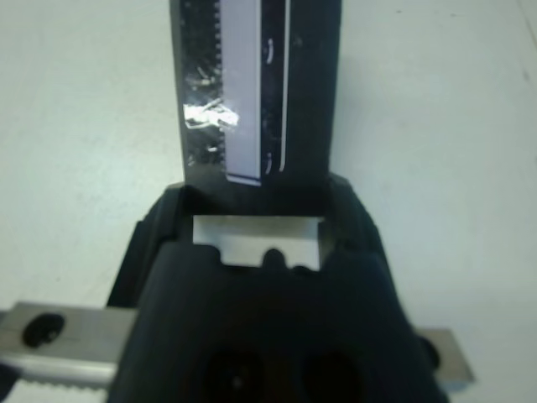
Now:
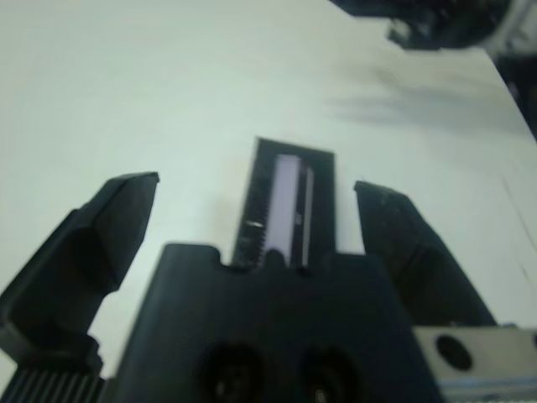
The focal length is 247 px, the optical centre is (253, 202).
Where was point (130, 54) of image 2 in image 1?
out of view
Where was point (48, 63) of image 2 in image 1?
out of view
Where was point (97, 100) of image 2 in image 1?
out of view
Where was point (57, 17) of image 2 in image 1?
out of view
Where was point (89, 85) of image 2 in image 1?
out of view
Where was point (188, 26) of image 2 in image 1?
out of view
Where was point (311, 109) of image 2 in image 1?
out of view
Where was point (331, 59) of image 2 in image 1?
out of view
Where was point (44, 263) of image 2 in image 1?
on the gripper
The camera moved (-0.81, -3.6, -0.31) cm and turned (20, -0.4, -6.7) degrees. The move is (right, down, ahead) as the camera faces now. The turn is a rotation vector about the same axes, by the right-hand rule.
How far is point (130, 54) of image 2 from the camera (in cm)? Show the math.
Same point in image 1: out of view, so can't triangulate
Depth ≈ 25.4 cm
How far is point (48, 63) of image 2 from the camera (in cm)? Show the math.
Same point in image 1: out of view, so can't triangulate
Depth ≈ 23.7 cm
